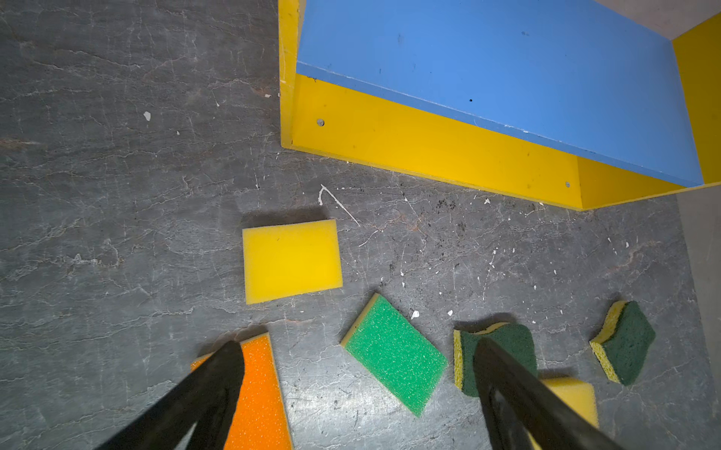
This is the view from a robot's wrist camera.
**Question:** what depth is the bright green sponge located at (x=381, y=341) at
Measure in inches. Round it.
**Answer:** 11 in

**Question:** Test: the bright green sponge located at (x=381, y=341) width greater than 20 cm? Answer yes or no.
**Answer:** no

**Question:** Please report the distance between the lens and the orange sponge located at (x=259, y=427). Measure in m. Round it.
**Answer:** 0.24 m

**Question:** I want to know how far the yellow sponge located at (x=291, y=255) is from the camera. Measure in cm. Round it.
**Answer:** 27 cm

